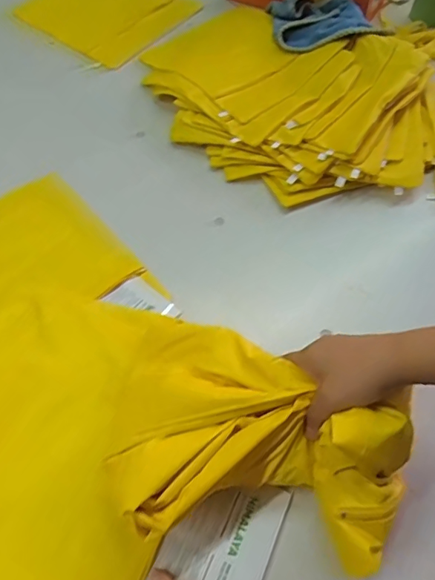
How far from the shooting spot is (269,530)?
1.554 feet

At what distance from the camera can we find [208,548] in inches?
18.29

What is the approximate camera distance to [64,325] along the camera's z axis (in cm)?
57.1

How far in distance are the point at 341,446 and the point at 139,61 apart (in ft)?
2.580

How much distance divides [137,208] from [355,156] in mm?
325

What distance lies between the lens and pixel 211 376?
1.510 ft

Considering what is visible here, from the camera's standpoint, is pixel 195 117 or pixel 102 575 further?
pixel 195 117

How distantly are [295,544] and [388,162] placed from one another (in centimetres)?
50.9

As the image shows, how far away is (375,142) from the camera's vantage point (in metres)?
0.681

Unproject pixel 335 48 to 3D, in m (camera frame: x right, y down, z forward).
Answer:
(0.204, -0.417, 0.787)

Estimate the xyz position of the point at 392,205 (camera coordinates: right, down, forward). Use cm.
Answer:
(25.7, -12.5, 68.5)

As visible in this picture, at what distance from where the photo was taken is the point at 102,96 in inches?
31.07

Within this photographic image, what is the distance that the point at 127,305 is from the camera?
1.944 ft

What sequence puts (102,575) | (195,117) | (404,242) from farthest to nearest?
(195,117) > (404,242) > (102,575)

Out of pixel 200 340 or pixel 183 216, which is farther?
pixel 183 216

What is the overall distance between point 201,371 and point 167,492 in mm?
106

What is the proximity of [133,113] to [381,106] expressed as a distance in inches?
15.63

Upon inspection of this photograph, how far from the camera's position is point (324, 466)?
440 millimetres

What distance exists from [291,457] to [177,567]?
0.474 ft

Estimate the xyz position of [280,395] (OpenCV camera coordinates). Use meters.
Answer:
(0.056, 0.094, 0.434)

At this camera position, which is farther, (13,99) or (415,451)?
(13,99)

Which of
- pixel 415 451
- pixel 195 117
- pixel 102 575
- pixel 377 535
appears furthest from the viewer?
pixel 195 117

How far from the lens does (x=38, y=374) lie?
542mm
